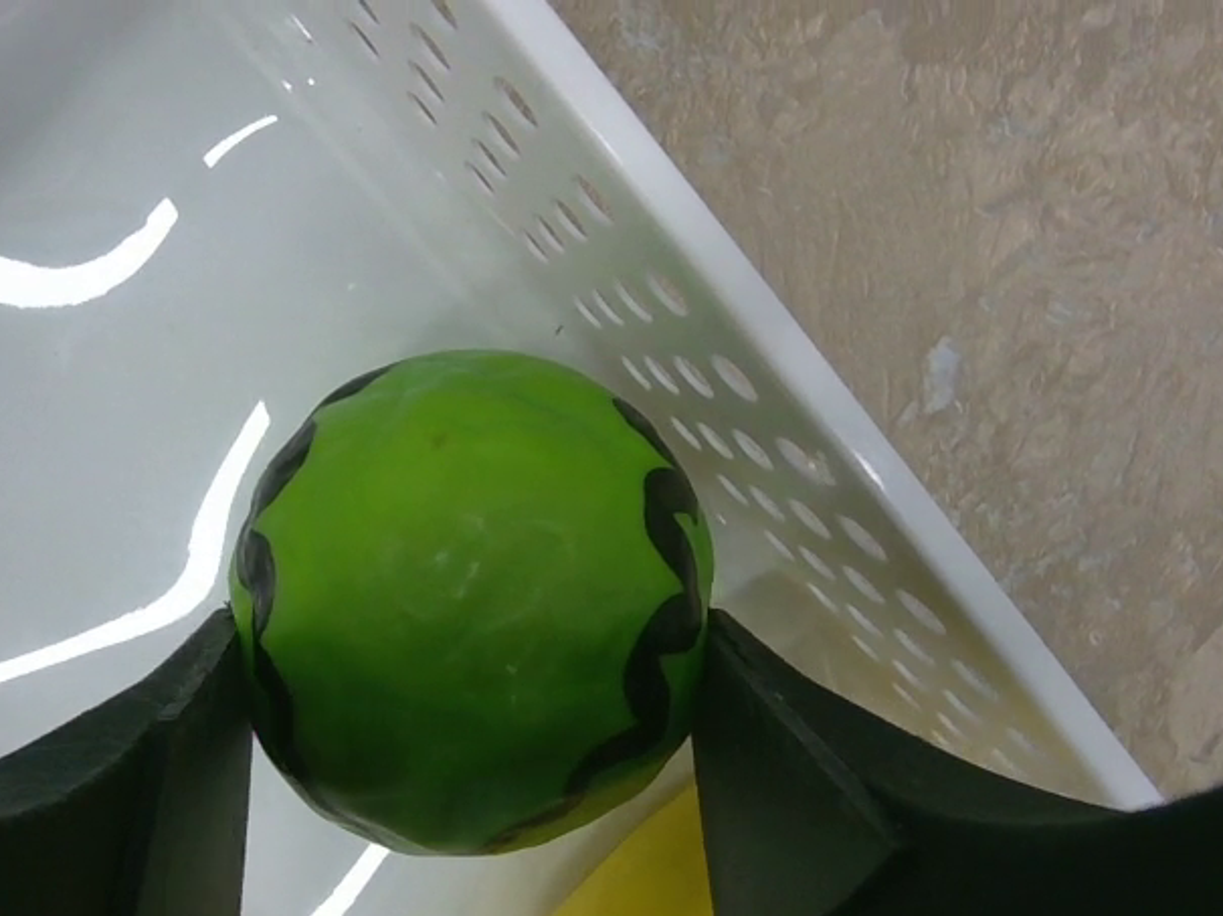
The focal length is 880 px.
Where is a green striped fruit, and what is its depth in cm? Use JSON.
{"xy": [474, 561], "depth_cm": 10.8}
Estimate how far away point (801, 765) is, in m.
0.095
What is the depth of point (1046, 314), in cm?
19.1
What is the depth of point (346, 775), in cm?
11.5
